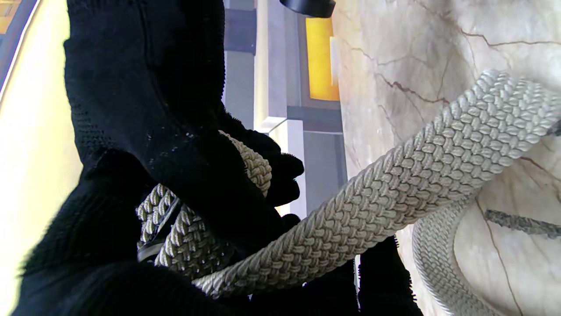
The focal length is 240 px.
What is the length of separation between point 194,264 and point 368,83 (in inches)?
13.88

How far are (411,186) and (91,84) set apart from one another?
0.103 meters

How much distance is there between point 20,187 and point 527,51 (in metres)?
0.626

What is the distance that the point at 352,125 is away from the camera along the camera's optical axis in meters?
0.437

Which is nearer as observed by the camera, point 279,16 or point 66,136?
point 66,136

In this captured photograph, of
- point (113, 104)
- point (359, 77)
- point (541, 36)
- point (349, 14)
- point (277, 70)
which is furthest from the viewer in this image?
point (277, 70)

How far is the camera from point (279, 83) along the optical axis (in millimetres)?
498

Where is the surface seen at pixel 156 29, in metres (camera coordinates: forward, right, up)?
(0.068, -0.033, 0.039)

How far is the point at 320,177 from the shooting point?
464 mm

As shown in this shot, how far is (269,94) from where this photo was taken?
0.489 m

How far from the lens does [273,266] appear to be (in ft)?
0.240

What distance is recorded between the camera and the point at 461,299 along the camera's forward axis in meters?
0.160

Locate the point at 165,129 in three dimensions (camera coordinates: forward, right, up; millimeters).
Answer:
(67, -30, 10)

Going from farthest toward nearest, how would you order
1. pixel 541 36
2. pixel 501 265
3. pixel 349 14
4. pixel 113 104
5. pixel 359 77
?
pixel 349 14, pixel 359 77, pixel 501 265, pixel 541 36, pixel 113 104

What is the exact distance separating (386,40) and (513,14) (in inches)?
6.79

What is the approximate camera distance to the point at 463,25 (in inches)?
6.84

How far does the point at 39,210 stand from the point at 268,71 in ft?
1.547

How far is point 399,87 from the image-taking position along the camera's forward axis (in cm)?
26.8

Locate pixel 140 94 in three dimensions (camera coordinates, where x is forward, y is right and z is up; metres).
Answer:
(0.068, -0.038, 0.021)

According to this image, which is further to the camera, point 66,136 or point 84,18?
point 66,136

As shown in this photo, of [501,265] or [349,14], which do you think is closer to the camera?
[501,265]

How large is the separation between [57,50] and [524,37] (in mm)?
674

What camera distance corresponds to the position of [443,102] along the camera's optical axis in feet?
0.649
